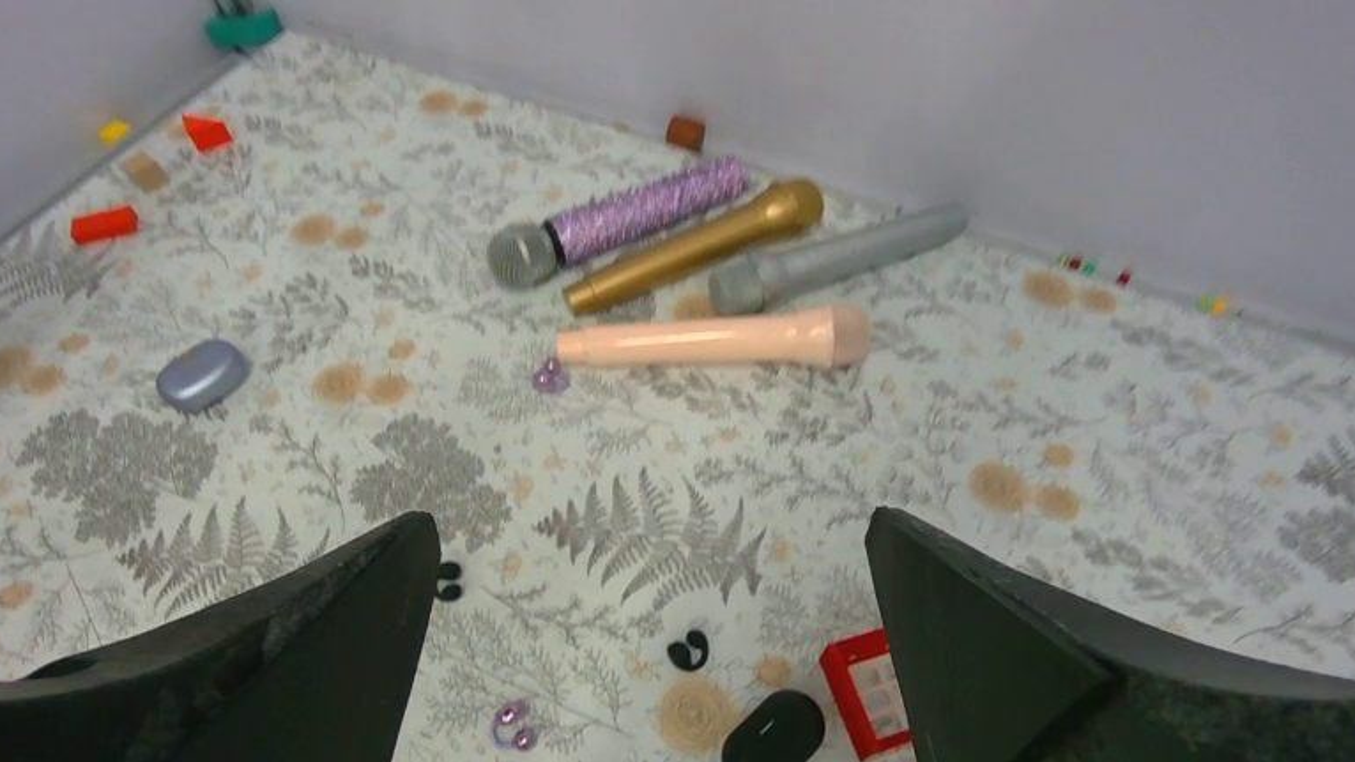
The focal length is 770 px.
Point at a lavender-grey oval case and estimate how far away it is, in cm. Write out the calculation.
Position in the image: (204, 375)
Edge pixels: (166, 400), (239, 351)
Span in the image = sqrt((239 - 166)^2 + (400 - 351)^2) = 88 px
Real span ≈ 6.2 cm
Distance from the camera = focal length * real span / span in the image = 770 * 6.2 / 88 = 54.2 cm
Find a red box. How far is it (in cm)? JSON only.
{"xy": [855, 658], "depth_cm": 46.4}
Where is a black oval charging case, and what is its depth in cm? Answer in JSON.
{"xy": [772, 743], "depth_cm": 42.7}
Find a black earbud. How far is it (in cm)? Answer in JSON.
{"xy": [683, 649], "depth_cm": 47.2}
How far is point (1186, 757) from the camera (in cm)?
6.1
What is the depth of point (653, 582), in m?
0.504
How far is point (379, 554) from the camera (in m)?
0.119
